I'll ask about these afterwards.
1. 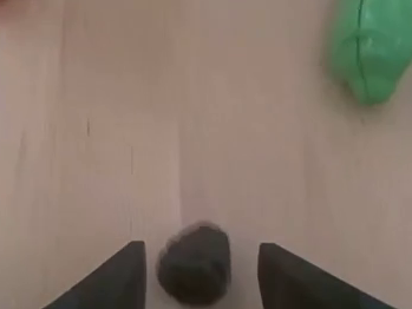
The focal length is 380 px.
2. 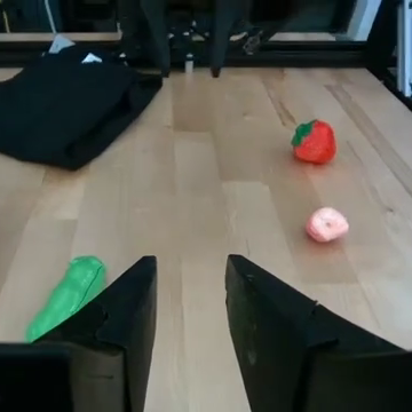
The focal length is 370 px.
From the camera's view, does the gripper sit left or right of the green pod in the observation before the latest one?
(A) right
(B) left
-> B
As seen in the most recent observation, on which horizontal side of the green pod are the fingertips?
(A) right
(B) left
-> A
